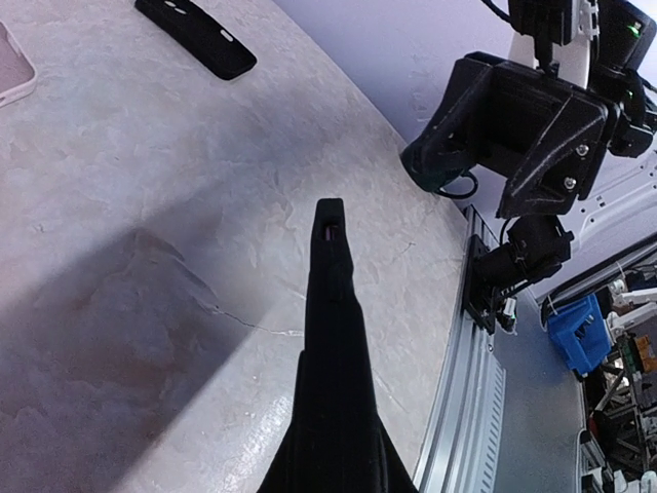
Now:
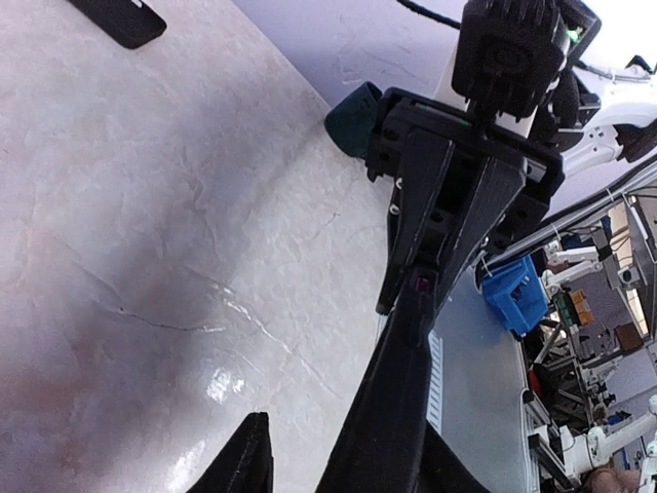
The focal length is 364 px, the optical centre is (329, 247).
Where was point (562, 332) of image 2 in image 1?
[624, 379]
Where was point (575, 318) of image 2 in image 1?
[639, 365]
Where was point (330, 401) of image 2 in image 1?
[397, 413]
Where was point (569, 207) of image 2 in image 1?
[633, 245]
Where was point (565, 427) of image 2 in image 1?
[619, 472]
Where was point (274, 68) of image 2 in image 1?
[354, 104]
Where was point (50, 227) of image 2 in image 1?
[156, 228]
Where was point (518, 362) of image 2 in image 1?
[578, 401]
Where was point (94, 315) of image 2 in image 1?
[192, 309]
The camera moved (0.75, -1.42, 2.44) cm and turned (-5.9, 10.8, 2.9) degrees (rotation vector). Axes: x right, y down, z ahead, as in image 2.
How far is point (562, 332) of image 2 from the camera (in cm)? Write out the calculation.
Match in image 1: (624, 379)
Lens distortion: too large to triangulate
Estimated depth ≈ 339.7 cm
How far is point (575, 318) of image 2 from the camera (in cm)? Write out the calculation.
Match in image 1: (639, 365)
Lens distortion: too large to triangulate
Estimated depth ≈ 333.9 cm
